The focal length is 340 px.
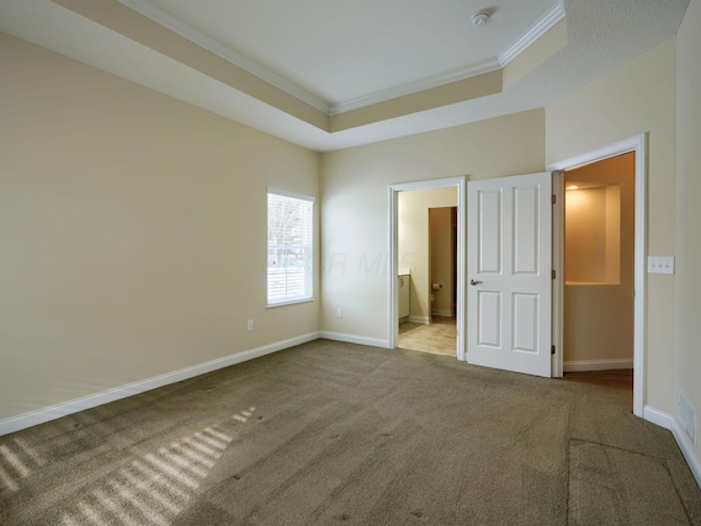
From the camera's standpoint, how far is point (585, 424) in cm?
259

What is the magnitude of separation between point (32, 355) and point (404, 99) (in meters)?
4.06

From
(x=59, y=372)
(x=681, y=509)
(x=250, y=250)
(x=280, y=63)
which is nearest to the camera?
(x=681, y=509)

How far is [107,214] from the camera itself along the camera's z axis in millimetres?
2812

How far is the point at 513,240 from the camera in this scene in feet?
12.2

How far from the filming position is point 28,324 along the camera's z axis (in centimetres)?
240

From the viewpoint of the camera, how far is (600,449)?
226 centimetres

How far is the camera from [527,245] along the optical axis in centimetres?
364

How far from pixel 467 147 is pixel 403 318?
3.57m

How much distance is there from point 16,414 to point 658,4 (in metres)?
5.07

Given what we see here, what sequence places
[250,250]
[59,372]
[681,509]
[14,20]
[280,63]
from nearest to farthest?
1. [681,509]
2. [14,20]
3. [59,372]
4. [280,63]
5. [250,250]

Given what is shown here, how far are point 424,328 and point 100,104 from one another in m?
5.30

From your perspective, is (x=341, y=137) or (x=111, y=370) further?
(x=341, y=137)

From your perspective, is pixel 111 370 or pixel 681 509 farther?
pixel 111 370

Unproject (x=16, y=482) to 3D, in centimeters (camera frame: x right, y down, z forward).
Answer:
(-186, 122, 183)

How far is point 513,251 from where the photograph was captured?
3.72 metres

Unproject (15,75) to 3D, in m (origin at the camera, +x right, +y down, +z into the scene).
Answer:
(-2.36, -1.32, 2.31)

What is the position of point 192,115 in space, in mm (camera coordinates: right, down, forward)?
(-1624, -1519, 3436)

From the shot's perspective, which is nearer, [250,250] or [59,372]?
[59,372]

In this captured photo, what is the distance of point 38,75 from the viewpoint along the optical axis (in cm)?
241

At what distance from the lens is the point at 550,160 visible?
3572mm

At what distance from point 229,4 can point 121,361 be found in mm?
3013

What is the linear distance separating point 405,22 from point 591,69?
1612mm
